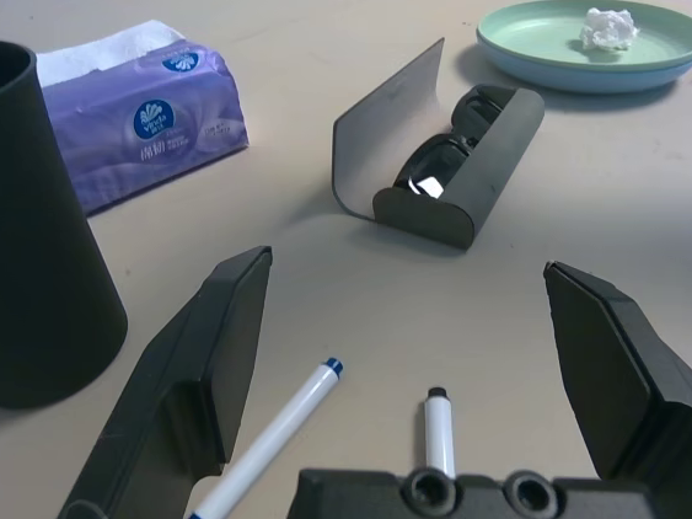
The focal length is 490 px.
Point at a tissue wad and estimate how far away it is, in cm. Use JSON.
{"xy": [610, 28], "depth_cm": 43.5}
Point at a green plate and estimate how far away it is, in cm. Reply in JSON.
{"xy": [595, 47], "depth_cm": 45.1}
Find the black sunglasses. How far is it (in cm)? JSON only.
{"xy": [448, 161], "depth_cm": 27.6}
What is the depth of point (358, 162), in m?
0.297
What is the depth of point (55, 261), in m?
0.167
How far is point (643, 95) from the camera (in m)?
0.399
